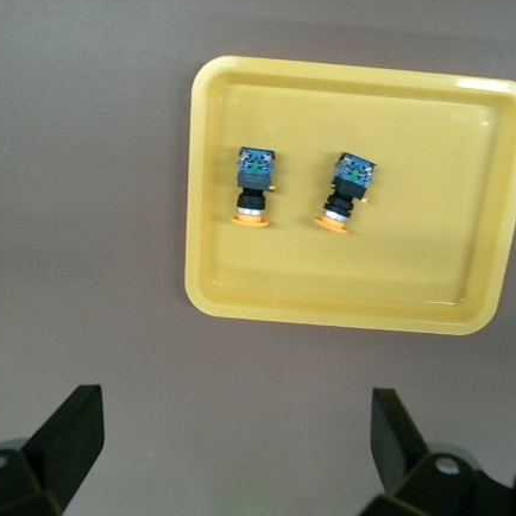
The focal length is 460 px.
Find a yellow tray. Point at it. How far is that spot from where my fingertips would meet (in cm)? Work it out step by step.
Where the fingertips would meet: at (242, 400), depth ≈ 16.4 cm
Yellow tray: at (419, 263), depth ≈ 50.5 cm
Forward = object depth − fingertip depth = 50.5 − 16.4 = 34.1 cm
Right of the fingertips ≈ 17.2 cm
Down from the fingertips ≈ -2.6 cm
Straight-line distance = √(forward² + right² + down²) = √(34.1² + 17.2² + (-2.6)²) = 38.3 cm
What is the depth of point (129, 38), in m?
0.452
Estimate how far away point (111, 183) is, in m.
0.489
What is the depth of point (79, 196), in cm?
49.3
